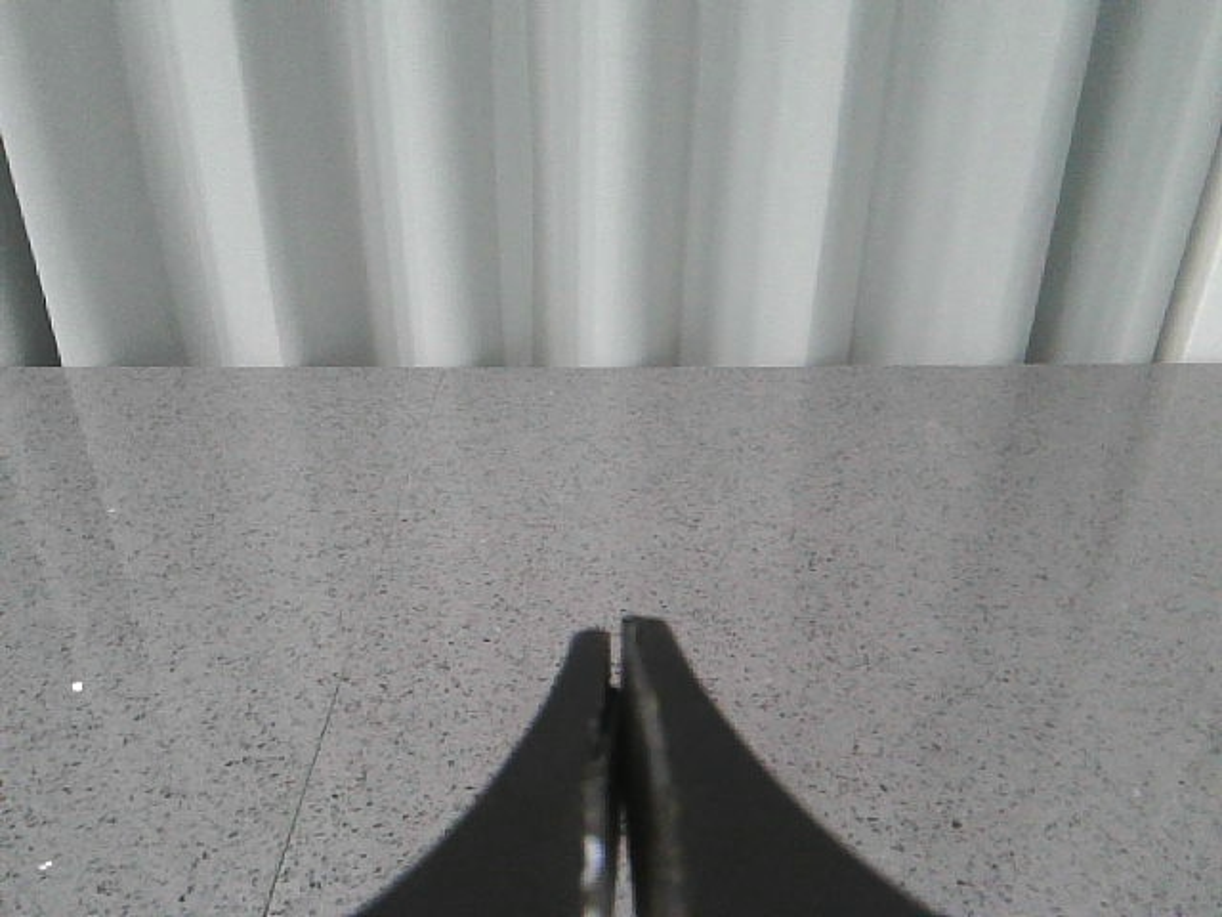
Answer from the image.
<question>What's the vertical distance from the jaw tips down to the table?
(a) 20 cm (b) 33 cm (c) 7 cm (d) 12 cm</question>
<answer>a</answer>
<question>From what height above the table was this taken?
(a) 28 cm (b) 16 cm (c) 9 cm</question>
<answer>a</answer>
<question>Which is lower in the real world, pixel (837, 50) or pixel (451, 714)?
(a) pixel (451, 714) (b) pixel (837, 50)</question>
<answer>a</answer>
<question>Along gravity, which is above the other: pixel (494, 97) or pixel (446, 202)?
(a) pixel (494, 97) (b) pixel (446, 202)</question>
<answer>a</answer>
